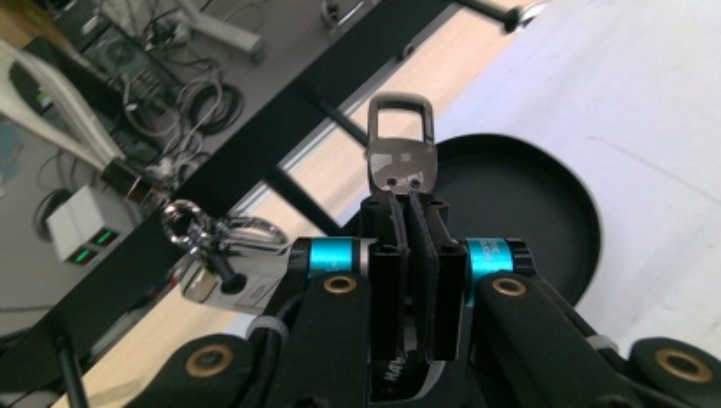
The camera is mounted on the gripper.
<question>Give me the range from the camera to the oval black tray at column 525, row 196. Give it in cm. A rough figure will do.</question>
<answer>The camera is 29cm from the oval black tray at column 525, row 196.</answer>
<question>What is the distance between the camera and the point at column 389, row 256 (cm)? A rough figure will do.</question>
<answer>8cm from the camera.</answer>
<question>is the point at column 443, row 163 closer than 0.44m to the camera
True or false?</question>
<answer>true</answer>
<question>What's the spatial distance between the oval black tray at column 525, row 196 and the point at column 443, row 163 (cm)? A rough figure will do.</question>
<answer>Looks like 7cm.</answer>
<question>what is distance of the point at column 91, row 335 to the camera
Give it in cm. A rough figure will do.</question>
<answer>15cm.</answer>
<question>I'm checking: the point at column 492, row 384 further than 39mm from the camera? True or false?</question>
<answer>true</answer>
